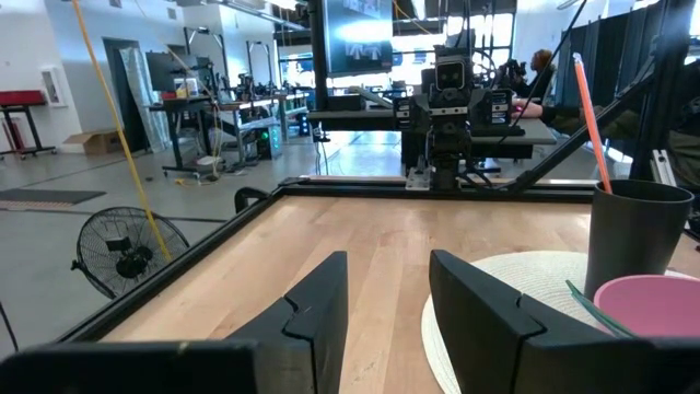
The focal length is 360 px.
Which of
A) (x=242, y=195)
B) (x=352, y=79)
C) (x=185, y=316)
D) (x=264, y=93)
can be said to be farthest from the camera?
(x=264, y=93)

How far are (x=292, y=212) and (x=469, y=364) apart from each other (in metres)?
0.66

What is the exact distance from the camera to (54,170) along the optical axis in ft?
16.69

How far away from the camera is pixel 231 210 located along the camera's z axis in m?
3.43

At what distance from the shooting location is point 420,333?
0.36m

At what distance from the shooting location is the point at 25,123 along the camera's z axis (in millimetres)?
5599

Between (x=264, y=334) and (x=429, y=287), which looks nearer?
(x=264, y=334)

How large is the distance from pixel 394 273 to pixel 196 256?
303 mm

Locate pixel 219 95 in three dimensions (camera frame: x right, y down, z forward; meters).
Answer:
(-1.774, -1.398, 4.691)

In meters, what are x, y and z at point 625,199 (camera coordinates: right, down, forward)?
(0.253, -0.001, 0.327)

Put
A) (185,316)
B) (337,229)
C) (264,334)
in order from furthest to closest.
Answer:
(337,229)
(185,316)
(264,334)

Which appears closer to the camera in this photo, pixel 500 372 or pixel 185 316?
pixel 500 372

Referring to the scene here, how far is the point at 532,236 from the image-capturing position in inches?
22.16

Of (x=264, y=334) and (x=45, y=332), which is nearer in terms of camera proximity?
(x=264, y=334)

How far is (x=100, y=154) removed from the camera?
19.059 ft

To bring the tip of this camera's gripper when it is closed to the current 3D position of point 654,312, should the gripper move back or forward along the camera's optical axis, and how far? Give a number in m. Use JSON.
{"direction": "forward", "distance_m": 0.191}

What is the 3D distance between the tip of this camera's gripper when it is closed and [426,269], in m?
0.39

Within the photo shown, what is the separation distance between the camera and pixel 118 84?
17.751ft

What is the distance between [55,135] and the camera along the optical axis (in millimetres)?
5687

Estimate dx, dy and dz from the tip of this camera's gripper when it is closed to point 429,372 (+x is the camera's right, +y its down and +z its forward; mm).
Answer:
(58, 133, 204)

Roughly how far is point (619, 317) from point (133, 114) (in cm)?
666.8

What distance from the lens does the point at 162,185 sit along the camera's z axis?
14.444 feet

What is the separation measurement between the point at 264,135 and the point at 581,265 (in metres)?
5.26

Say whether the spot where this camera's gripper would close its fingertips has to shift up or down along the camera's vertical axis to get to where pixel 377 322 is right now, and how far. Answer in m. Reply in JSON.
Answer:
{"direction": "down", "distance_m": 0.112}

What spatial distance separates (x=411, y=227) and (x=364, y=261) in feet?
0.47

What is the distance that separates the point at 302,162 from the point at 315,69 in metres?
3.90

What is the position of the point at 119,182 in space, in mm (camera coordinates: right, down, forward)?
(-2932, -237, 4423)
